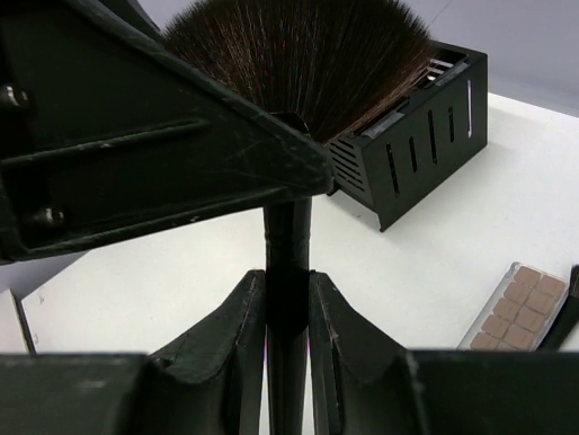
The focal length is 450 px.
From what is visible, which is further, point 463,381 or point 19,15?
point 19,15

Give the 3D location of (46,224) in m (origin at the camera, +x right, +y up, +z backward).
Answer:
(-0.061, -0.002, -0.110)

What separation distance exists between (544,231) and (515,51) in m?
0.288

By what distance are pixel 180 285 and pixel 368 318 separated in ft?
0.806

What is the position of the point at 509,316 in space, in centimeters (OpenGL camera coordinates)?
(19.7, -8.8, -39.6)

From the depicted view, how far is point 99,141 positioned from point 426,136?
1.400 feet

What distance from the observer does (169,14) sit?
625mm

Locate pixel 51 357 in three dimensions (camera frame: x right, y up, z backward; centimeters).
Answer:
(-1.9, -1.1, -3.4)

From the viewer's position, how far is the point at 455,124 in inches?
19.78

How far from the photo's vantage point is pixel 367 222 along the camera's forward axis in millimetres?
538

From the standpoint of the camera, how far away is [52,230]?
0.112 meters

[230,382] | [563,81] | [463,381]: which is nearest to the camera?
[463,381]

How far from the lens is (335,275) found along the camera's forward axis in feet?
1.639

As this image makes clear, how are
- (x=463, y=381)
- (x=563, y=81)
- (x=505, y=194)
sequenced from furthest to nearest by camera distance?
(x=563, y=81), (x=505, y=194), (x=463, y=381)

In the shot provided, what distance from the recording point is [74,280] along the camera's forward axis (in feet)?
2.081

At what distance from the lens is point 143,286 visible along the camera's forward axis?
0.581 metres

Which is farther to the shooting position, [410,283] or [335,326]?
[410,283]

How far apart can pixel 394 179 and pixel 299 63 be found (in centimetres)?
38.5

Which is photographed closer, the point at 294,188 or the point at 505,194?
the point at 294,188

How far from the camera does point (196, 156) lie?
0.114 meters

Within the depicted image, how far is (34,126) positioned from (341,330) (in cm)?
8.8

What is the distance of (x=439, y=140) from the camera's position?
49.9 cm

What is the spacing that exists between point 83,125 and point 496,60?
668 mm
